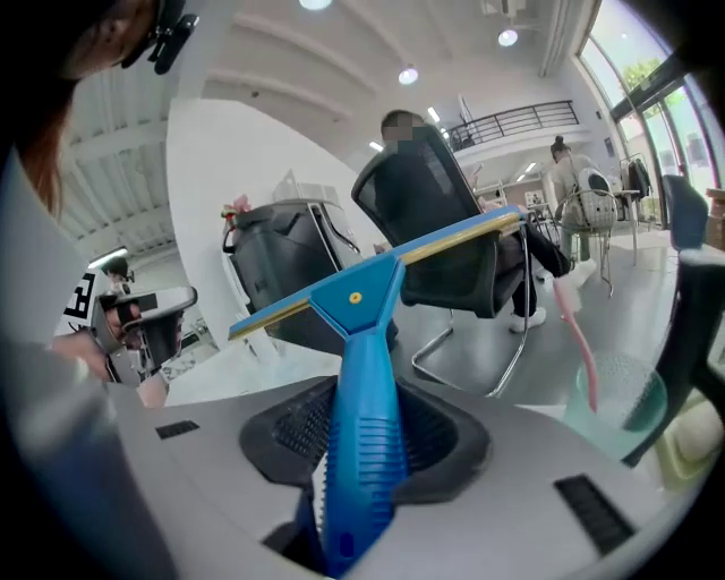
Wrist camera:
range to point x=466, y=144: 3.865 m
point x=414, y=329 camera depth: 1.390 m
camera distance point x=494, y=178 minus point x=346, y=235: 3.324 m
point x=420, y=204 z-depth: 0.518 m
